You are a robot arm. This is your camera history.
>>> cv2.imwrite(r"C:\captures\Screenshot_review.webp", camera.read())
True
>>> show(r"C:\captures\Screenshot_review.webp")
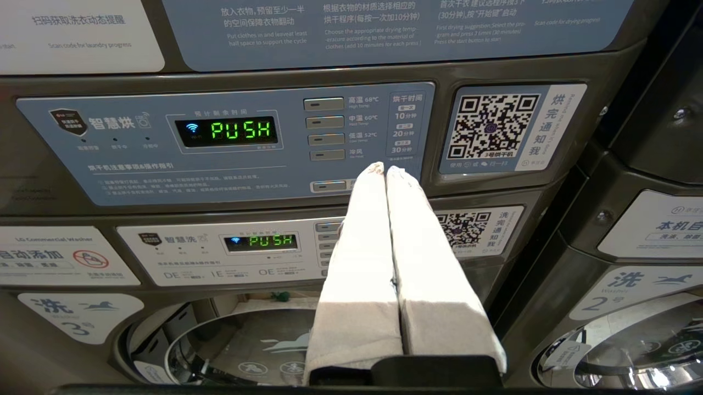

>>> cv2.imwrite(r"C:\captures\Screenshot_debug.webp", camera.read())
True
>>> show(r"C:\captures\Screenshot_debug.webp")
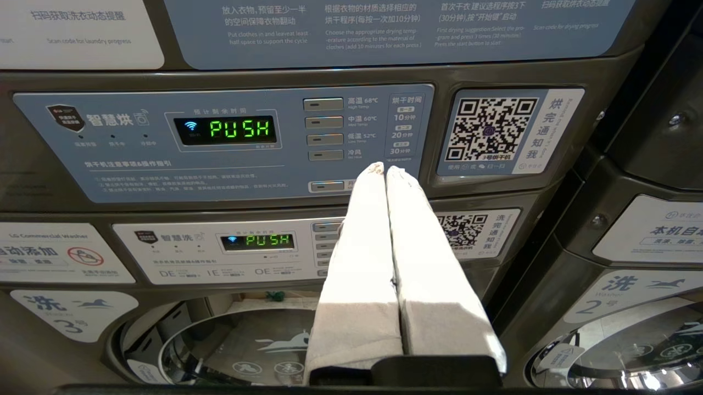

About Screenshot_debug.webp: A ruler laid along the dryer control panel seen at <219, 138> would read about 279 mm.
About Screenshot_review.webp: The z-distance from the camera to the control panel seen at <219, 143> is 269 mm.
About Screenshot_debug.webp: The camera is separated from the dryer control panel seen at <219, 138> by 267 mm.
